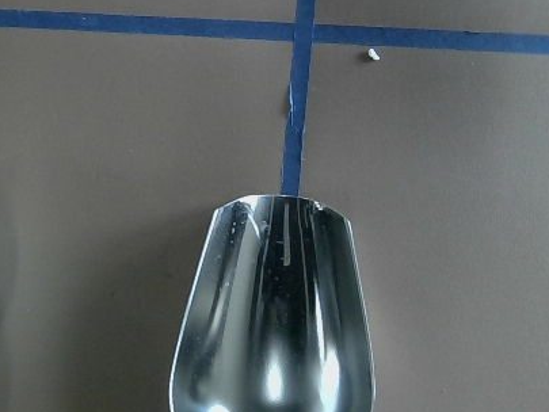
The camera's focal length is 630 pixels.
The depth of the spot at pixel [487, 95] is 34.5cm.
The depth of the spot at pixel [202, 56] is 35.1cm.
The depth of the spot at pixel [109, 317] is 34.4cm.
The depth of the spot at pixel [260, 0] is 35.2cm.
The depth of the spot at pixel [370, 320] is 34.0cm.
